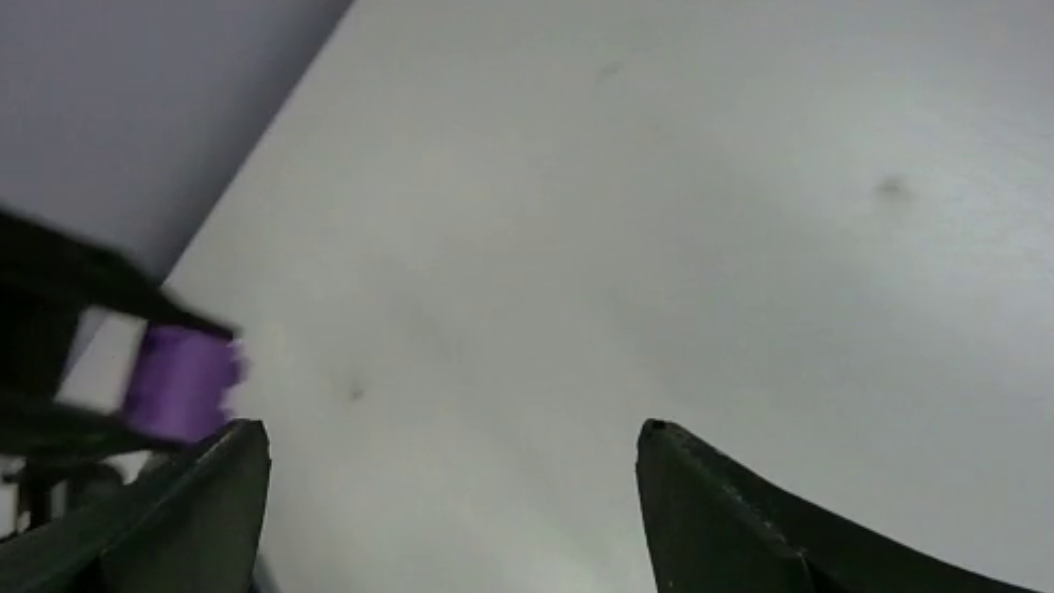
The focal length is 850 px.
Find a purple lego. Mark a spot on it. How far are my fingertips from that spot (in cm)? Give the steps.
Where the fingertips would meet: pixel (449, 437), depth ≈ 14.9 cm
Purple lego: pixel (186, 374), depth ≈ 25.0 cm
Ahead = object depth − fingertip depth = 25.0 − 14.9 = 10.1 cm
Right of the fingertips ≈ -7.7 cm
Down from the fingertips ≈ -0.4 cm
Total distance = √(ahead² + right² + down²) = √(10.1² + (-7.7)² + (-0.4)²) = 12.7 cm
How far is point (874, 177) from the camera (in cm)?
40.8
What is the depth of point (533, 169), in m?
0.547
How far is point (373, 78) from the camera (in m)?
0.681
